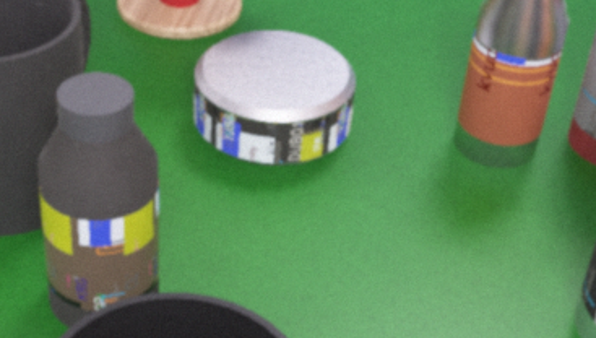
Check: the bottle located at 98,199 nearer than 80 centimetres to camera? Reply YES or NO.
YES
Point 166,158 is how far from the bottle located at 98,199?
They're about 15.1 centimetres apart.
From this vantage point, how far off is point 280,67?
It's 61.0 centimetres away.
